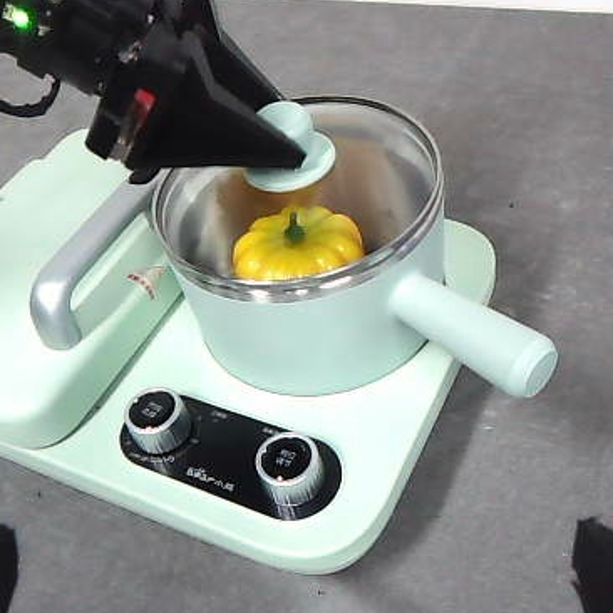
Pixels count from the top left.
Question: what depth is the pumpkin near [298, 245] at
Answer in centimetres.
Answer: 43.5 cm

